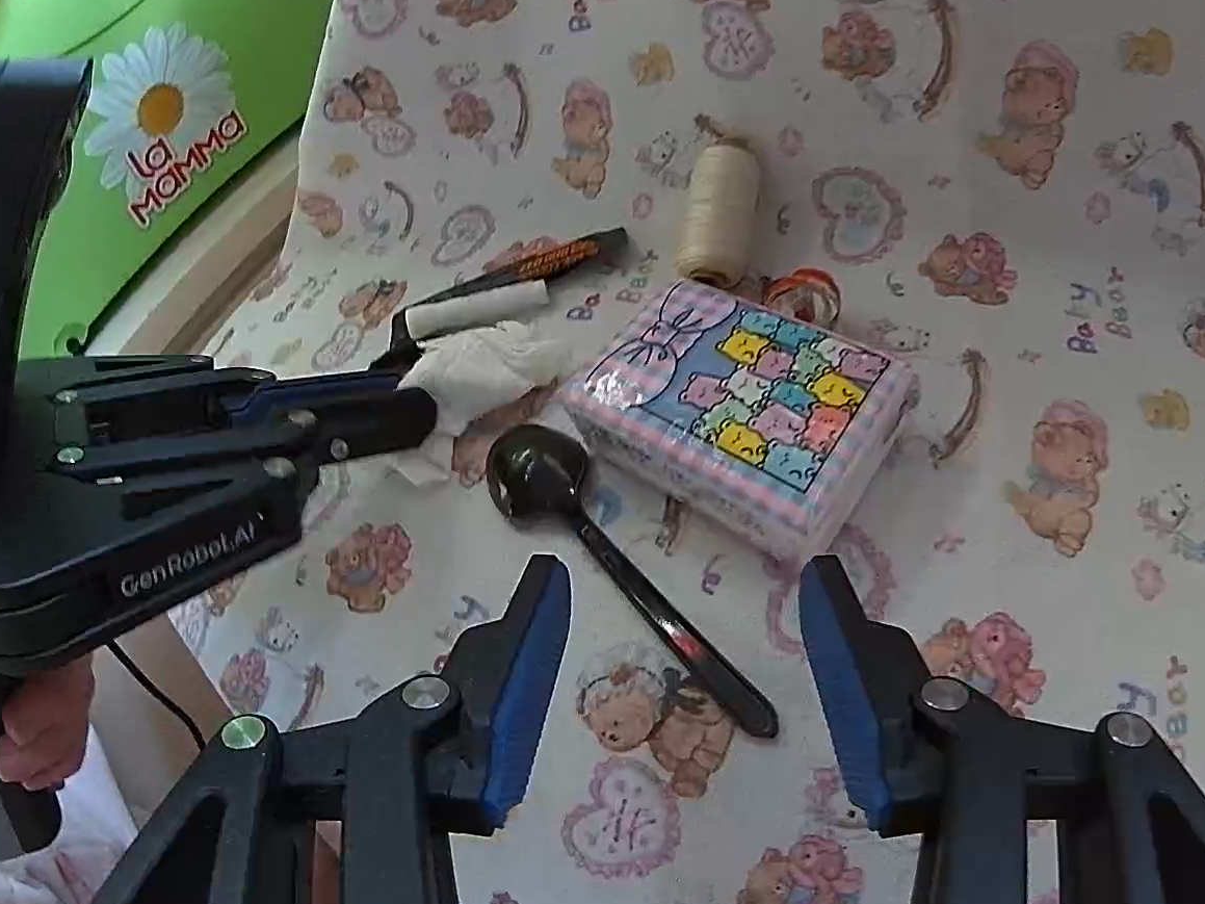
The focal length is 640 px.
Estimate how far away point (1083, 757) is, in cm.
6.0
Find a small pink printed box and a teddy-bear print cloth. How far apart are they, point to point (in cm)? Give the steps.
Small pink printed box: at (756, 415), depth ≈ 14.3 cm
Teddy-bear print cloth: at (1102, 35), depth ≈ 13.1 cm
Gap in the image plane ≈ 15.0 cm
Depth gap = 14.3 - 13.1 = 1.2 cm
Straight-line distance = √(gap in the image plane² + depth gap²) = √(15.0² + 1.2²) = 15.0 cm
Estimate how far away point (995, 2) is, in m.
0.139
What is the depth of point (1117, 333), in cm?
17.1
